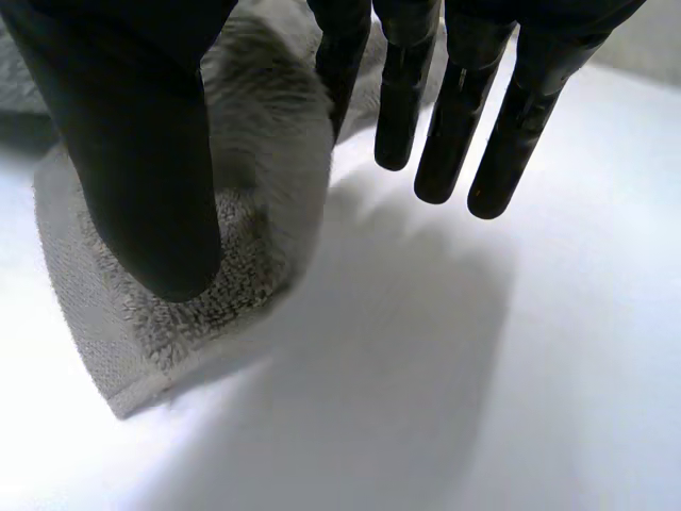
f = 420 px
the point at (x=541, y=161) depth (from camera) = 14.9 in
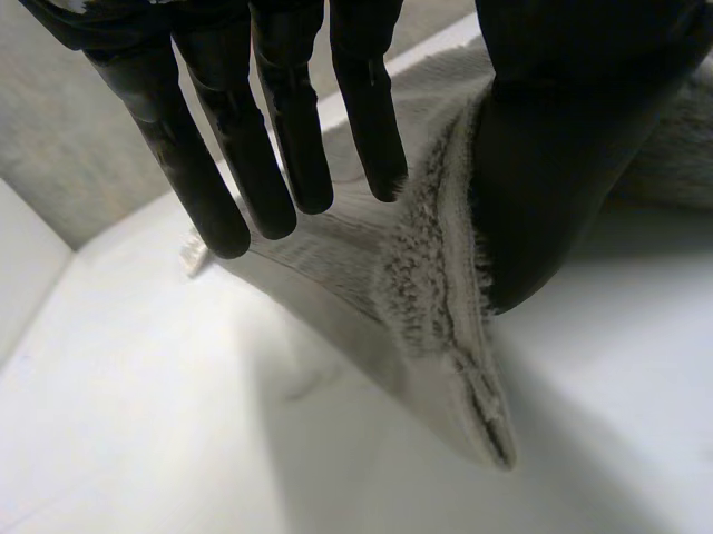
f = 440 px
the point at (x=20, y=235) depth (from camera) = 21.4 in
